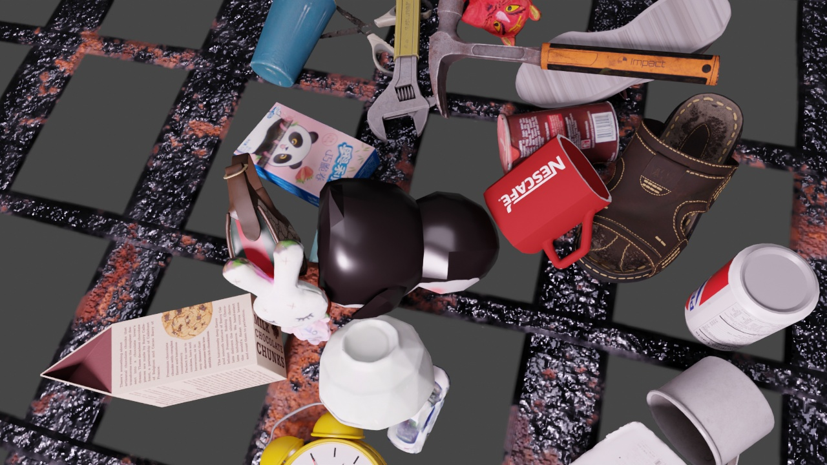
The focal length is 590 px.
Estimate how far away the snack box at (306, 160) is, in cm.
70.1
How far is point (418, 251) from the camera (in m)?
0.522
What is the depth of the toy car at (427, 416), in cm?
59.1
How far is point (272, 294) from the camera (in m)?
0.529
